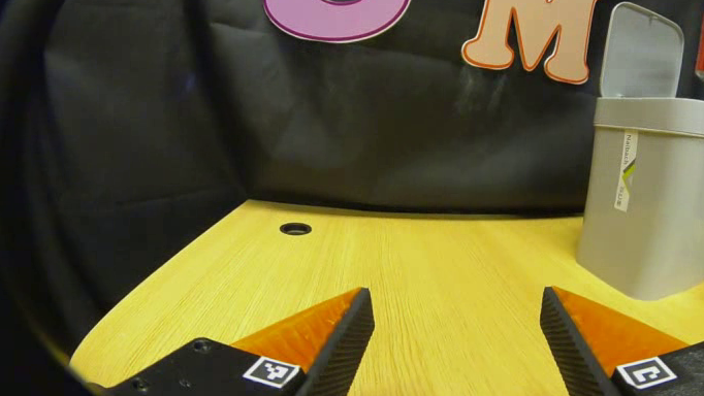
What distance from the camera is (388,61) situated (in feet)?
1.597

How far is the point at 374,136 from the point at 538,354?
442 mm

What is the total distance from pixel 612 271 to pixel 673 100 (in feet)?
0.892

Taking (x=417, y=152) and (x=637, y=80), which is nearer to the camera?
(x=637, y=80)

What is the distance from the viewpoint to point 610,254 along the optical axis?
1.117 ft

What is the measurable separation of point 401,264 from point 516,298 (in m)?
0.166

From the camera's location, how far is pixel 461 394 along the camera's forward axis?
8.20 inches

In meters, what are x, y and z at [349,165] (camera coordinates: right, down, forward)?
(-0.005, -0.064, 0.580)

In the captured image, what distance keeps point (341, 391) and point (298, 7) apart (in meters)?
0.540

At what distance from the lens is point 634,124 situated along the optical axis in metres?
0.277

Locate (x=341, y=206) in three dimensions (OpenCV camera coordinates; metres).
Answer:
(-0.022, 0.020, 0.651)

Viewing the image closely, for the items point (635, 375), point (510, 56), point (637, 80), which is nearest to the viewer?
point (635, 375)

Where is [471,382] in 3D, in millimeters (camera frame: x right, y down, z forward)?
(80, 176, 221)

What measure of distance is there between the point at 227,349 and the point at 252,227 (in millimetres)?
484

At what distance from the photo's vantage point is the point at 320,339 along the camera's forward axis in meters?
0.115

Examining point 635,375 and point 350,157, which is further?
point 350,157

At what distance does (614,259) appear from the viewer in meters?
0.331

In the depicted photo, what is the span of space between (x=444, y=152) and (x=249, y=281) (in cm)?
40.1

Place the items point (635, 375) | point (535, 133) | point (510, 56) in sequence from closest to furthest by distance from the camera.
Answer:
point (635, 375) → point (510, 56) → point (535, 133)

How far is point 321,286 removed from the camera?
390 mm

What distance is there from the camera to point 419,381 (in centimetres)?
23.0

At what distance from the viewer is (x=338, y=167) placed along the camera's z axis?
0.583 metres
